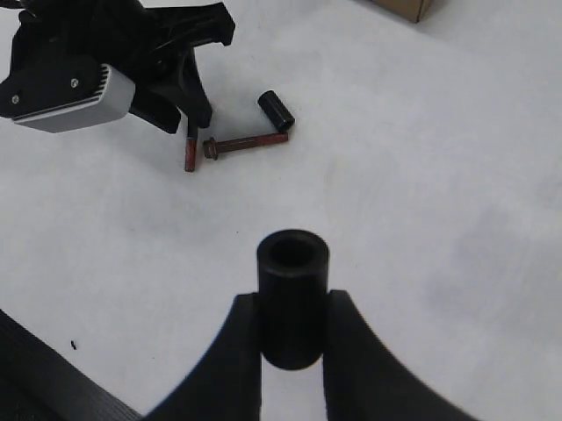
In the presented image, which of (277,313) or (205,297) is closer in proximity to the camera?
(277,313)

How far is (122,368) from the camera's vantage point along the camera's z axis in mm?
355

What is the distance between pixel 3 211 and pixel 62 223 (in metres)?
0.062

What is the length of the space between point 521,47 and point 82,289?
43.0 cm

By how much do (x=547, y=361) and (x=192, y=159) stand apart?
0.318 metres

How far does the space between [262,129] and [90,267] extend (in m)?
0.192

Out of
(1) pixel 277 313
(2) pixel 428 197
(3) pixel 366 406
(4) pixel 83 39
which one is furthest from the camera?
(2) pixel 428 197

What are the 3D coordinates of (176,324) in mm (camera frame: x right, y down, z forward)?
(-90, 109, 357)

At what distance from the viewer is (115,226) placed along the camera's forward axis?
38.5cm

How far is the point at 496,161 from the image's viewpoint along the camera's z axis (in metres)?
0.354

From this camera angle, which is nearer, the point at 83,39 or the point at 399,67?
the point at 83,39

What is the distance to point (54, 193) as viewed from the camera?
0.402 m

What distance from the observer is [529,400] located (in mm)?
310

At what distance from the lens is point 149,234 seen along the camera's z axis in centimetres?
37.9

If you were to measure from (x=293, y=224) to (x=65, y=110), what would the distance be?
0.193 metres

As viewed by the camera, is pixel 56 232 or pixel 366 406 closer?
pixel 366 406

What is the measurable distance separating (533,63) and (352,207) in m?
0.197

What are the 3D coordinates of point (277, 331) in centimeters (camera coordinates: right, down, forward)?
(-0.2, 3.4, 10.7)

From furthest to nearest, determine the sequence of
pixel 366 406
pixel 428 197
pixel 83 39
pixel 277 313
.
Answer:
pixel 428 197, pixel 83 39, pixel 277 313, pixel 366 406

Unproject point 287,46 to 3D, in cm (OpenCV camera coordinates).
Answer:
(0.1, -13.6, 40.5)

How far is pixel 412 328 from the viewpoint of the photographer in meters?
0.332

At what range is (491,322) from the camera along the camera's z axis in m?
0.326

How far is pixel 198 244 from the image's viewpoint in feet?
1.217
